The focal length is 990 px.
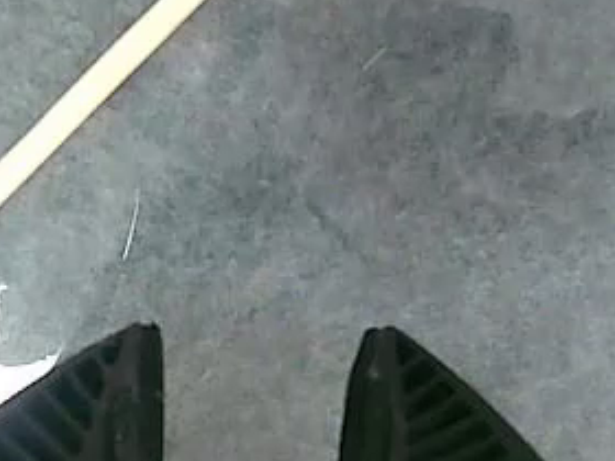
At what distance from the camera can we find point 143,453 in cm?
12.3

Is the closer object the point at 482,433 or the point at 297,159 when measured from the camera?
the point at 482,433

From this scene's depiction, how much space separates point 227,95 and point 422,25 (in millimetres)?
39

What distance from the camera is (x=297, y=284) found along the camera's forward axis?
7.57 inches

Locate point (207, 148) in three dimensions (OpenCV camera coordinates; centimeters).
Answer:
(-1.9, -1.6, 18.5)

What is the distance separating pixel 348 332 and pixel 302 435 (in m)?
0.02

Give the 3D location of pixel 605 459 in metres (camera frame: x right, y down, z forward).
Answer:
(0.060, 0.046, 0.207)

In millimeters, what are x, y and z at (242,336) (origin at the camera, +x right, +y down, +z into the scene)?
(-13, 21, 193)

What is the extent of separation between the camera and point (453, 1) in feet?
0.61

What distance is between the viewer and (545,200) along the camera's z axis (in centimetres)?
19.5

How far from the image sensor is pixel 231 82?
183 mm

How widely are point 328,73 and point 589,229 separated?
60 millimetres

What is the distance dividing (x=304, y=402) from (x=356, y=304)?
22 mm

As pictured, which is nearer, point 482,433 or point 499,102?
point 482,433

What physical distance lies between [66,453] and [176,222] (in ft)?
0.28

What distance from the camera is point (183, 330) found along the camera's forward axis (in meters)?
0.19

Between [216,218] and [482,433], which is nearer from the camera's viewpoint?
[482,433]

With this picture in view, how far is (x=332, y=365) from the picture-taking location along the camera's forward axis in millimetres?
196

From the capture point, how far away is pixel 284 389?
196mm

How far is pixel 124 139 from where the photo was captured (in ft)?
0.60
